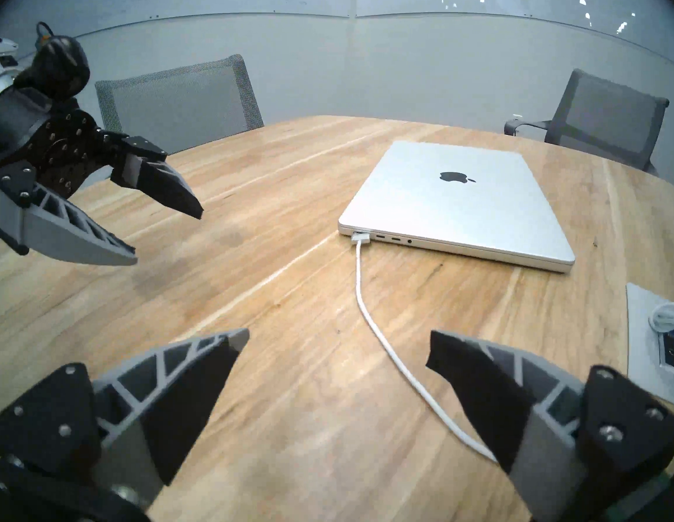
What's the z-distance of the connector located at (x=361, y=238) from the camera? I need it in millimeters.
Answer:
266
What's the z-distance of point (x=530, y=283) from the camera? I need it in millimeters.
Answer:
223
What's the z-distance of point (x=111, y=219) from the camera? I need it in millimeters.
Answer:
353
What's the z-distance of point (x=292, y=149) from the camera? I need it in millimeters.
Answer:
549
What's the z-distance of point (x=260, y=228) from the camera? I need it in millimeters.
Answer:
311
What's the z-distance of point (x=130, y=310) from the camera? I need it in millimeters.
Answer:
219
